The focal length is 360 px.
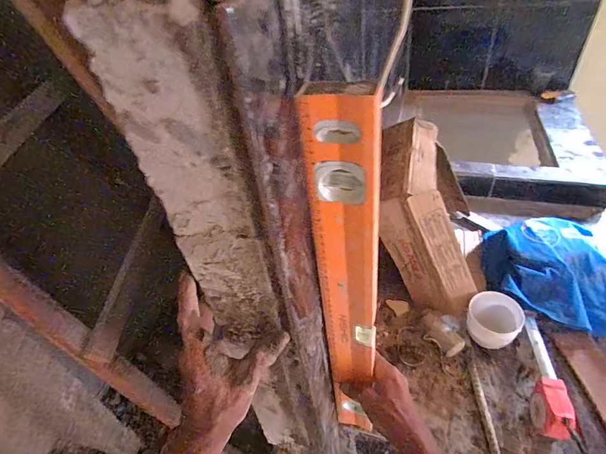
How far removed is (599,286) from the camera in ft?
2.425

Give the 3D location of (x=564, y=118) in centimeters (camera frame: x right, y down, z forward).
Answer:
(88.8, -36.9, 122.7)

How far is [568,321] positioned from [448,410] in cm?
30.0

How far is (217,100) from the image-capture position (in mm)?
196

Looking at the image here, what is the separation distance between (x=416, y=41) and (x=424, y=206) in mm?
1032

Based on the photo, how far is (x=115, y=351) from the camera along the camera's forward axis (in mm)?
901

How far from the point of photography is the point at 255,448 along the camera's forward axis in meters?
1.245

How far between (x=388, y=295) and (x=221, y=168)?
0.698m

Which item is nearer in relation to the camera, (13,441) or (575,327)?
(575,327)

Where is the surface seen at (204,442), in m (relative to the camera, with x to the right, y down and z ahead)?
(-0.086, 0.189, 0.317)

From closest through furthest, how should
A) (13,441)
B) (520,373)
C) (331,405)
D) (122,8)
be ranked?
(122,8)
(331,405)
(520,373)
(13,441)

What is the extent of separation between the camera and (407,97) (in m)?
1.451

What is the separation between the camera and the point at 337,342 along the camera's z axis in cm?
46.0

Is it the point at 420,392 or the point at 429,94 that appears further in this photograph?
the point at 429,94

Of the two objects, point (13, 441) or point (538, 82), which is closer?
point (13, 441)

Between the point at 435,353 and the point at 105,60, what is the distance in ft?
2.409

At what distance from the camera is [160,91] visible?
201 mm

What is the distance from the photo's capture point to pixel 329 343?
1.536ft

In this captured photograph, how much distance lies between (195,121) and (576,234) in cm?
90.3

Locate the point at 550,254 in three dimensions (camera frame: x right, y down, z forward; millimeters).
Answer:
(532, 60, 776)

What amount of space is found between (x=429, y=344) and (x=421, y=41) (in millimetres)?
1171

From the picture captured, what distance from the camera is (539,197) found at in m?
1.036

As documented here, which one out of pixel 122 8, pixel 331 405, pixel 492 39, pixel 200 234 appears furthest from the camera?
pixel 492 39
